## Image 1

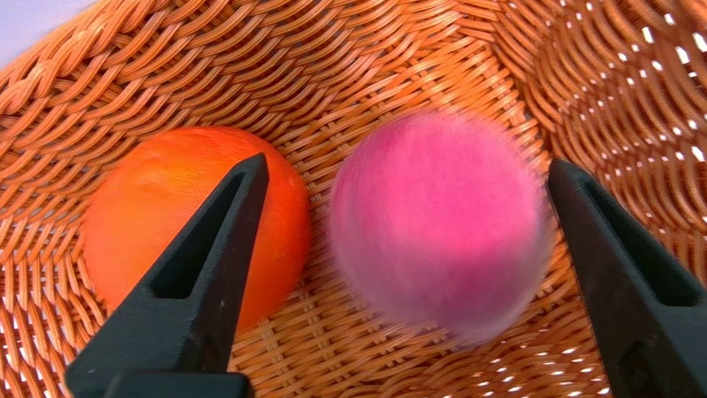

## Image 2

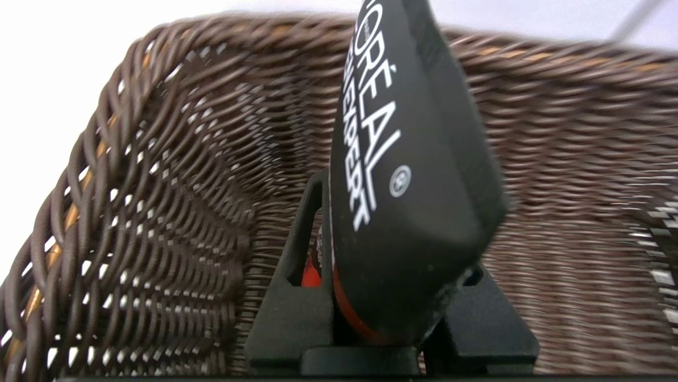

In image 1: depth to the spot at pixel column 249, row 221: 110 mm.
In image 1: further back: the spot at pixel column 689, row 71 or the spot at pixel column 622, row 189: The spot at pixel column 622, row 189.
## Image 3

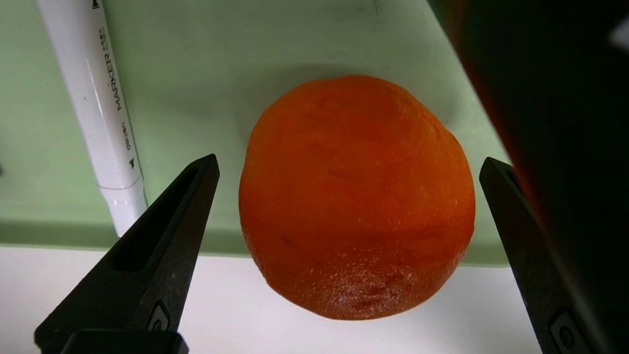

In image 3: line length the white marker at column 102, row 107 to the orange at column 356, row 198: 102 mm.
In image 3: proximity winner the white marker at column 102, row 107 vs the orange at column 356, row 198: The orange.
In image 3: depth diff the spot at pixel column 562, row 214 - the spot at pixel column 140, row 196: -70 mm.
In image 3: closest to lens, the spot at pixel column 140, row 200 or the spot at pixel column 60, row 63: The spot at pixel column 60, row 63.
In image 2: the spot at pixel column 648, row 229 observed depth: 216 mm.
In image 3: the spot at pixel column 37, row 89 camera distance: 137 mm.
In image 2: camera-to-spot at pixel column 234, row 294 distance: 185 mm.
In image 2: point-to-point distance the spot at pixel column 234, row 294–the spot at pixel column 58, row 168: 159 mm.
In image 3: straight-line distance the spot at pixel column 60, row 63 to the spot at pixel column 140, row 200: 64 mm.
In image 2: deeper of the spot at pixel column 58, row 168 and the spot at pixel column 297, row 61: The spot at pixel column 58, row 168.
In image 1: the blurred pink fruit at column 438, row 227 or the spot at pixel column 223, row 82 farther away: The spot at pixel column 223, row 82.
